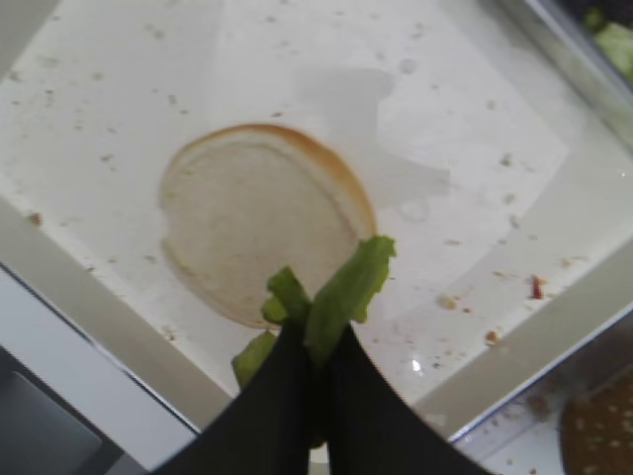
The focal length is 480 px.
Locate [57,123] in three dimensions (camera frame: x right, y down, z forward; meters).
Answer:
(-0.114, -0.043, 0.212)

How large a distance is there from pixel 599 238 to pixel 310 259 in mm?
128

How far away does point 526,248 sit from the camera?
0.217 meters

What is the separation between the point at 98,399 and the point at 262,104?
0.174 metres

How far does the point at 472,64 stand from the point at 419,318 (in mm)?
115

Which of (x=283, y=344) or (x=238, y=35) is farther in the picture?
(x=238, y=35)

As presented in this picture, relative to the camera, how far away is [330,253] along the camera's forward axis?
20.9cm

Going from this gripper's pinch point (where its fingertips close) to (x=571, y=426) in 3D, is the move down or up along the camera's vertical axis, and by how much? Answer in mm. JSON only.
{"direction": "down", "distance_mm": 50}

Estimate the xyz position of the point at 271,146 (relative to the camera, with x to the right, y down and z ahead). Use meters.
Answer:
(-0.020, -0.031, 0.198)

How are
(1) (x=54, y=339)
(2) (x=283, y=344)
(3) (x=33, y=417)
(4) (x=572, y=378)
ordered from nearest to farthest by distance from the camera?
(2) (x=283, y=344) < (4) (x=572, y=378) < (1) (x=54, y=339) < (3) (x=33, y=417)

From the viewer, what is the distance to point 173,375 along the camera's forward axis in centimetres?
23.2

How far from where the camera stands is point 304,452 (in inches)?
3.61

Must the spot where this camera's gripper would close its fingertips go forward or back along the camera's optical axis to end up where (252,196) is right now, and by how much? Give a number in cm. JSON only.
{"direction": "forward", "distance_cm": 8.6}

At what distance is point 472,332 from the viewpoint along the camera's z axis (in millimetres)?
229

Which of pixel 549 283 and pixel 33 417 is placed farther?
pixel 33 417

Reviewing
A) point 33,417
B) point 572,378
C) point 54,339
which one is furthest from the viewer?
point 33,417

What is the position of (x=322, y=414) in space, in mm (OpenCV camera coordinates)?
(1, 42, 106)

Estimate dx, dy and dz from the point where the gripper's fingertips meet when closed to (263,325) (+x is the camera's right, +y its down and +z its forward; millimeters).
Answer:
(-25, 14, 101)

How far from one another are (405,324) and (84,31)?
19.0cm

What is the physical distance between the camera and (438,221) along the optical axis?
0.215 m

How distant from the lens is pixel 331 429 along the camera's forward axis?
0.317ft

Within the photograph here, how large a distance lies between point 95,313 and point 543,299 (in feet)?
0.672

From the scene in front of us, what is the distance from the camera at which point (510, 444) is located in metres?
0.245

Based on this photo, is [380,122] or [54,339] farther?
[54,339]

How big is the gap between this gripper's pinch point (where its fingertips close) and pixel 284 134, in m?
0.109

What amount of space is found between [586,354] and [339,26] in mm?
178

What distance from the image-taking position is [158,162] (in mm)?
215
